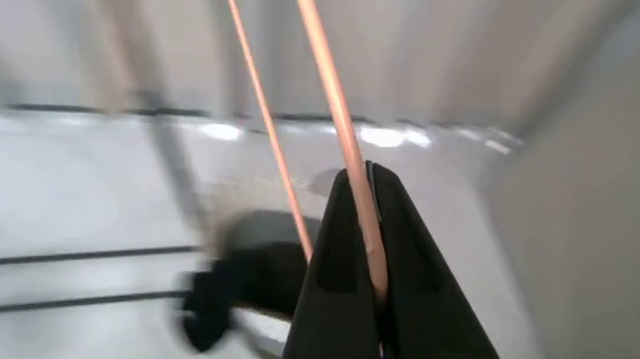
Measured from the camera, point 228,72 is 52.6 in away.
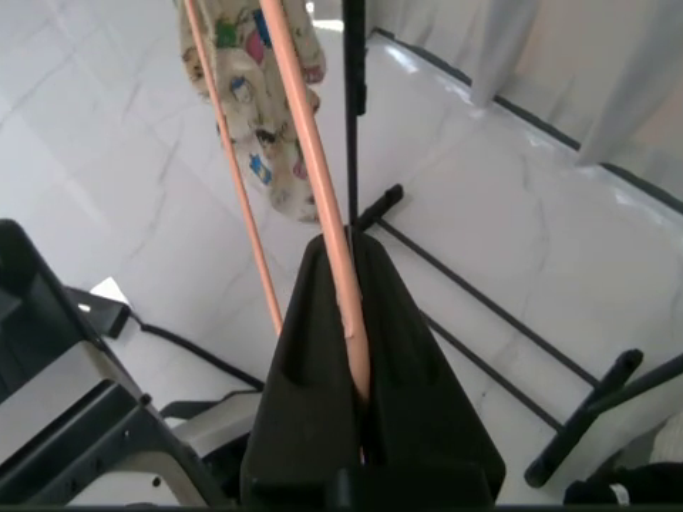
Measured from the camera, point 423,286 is 49.5 in away.
